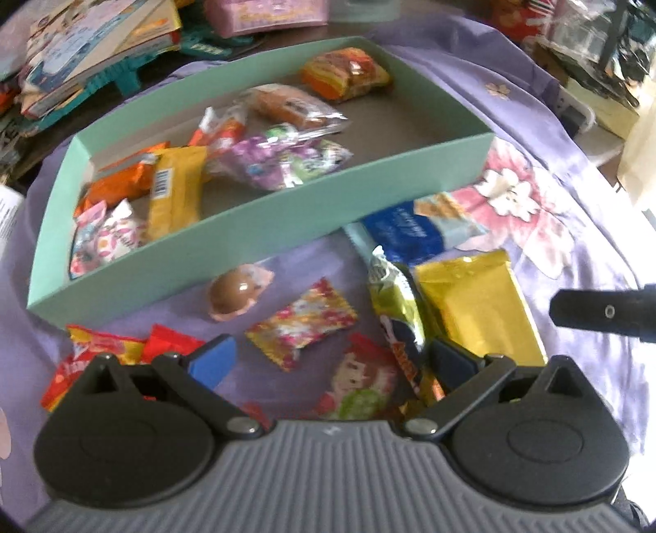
Question: What's the distance to the spot at 226,164 from the camera position (inches)?
Answer: 8.4 inches.

Question: Next, the distance between the spot at 224,308 and the spot at 495,235. [inches]
Answer: 8.1 inches.

Question: What distance separates the spot at 495,235 from the camera (inches)?
Answer: 8.5 inches.

Question: Please give distance of the spot at 538,198 from the spot at 420,481. [inches]
Answer: 11.1 inches.

Question: What's the extra depth of the spot at 389,49 beyond the spot at 538,198 (inches)?
Answer: 6.6 inches.

